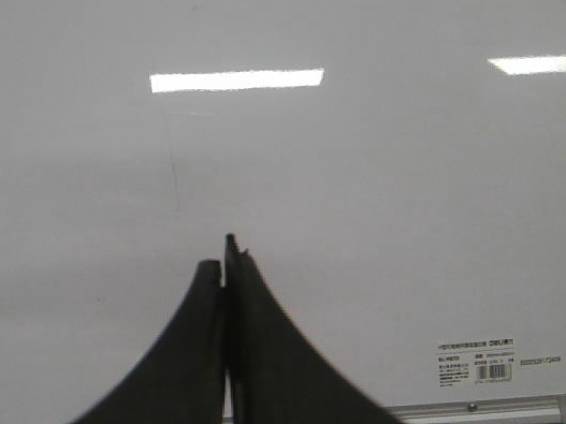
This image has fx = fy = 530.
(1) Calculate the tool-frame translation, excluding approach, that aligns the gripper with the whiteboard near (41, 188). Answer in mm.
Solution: 110 left, 59 down
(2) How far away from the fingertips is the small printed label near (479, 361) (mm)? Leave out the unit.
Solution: 296
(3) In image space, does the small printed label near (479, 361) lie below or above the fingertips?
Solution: below
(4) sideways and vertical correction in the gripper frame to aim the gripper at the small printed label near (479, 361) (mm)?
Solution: 163 right, 173 down
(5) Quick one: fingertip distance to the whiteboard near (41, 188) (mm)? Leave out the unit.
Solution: 228
